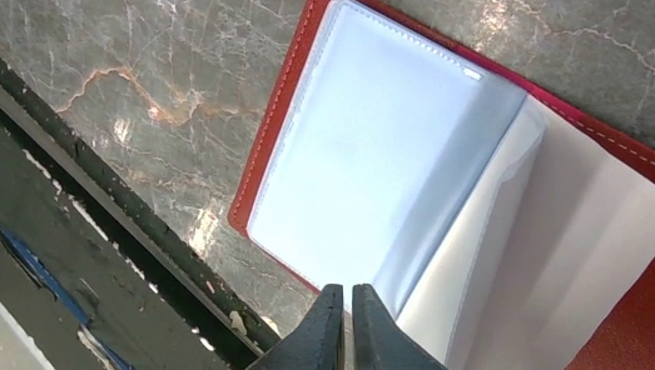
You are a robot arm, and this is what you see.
Distance from camera to the point at (118, 215) minus distance to the point at (541, 106): what is it? A rough figure will do.

That's about 14 cm.

What's the distance between the point at (118, 215) and the point at (147, 130)? A rough figure will do.

Roughly 6 cm in a straight line.

farther from camera: the point at (92, 338) or the point at (222, 71)?

The point at (92, 338), I'd say.

From where this photo was taken, how far away is the point at (147, 130)? A rough figure will do.

Roughly 26 cm.

What's the distance from my viewpoint to the point at (489, 346)? A rough figure will do.

The depth is 17 cm.

Work out how far the point at (286, 38) is from the camera's viewpoint. A rough figure will do.

Somewhere near 20 cm.

I need the actual distance from the point at (541, 106) to the point at (222, 71), not the on-screen one. A rough figure will do.

Around 13 cm.

